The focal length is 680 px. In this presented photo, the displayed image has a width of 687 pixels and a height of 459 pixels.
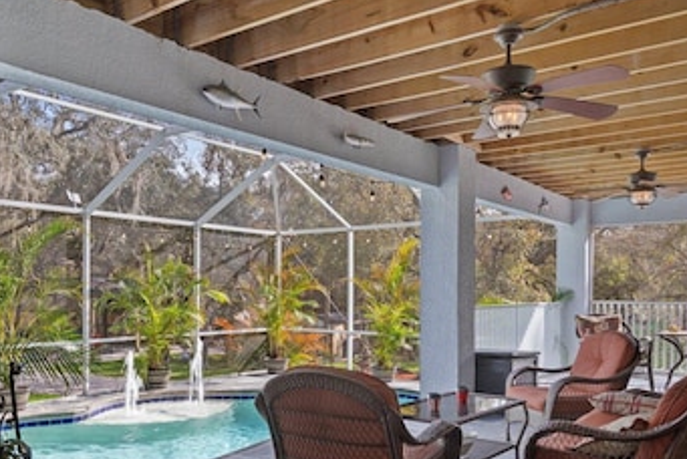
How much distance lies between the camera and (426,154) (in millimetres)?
6855

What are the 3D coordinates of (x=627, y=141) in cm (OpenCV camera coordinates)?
(284, -85, 712)

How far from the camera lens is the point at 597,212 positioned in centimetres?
1108

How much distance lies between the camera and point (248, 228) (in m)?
10.7

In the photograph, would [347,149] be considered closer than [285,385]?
No

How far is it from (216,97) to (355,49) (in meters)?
1.03

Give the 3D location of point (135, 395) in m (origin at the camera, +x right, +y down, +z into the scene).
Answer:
(-2.53, 2.02, 8.03)

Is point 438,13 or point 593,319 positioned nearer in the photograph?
point 438,13

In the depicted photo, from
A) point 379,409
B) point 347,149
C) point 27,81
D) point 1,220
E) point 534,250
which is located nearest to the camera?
point 379,409

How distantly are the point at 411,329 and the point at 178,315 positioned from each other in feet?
10.9

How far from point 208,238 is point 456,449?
7.32 m

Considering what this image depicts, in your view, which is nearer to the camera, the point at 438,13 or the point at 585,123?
the point at 438,13

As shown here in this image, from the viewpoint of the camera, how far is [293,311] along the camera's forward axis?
10.4 metres

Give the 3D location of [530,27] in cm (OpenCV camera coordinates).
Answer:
(100, -107, 387)

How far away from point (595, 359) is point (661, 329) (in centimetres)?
627

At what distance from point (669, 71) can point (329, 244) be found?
7265 millimetres

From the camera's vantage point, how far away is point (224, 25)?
13.2 ft

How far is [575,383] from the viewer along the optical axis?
5173 mm

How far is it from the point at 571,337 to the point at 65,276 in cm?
771

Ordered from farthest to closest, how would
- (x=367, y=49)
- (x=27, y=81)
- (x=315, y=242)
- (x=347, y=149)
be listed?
(x=315, y=242) → (x=347, y=149) → (x=367, y=49) → (x=27, y=81)

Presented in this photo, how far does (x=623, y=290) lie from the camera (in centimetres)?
1603

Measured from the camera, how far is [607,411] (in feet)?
14.8

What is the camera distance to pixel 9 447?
289cm
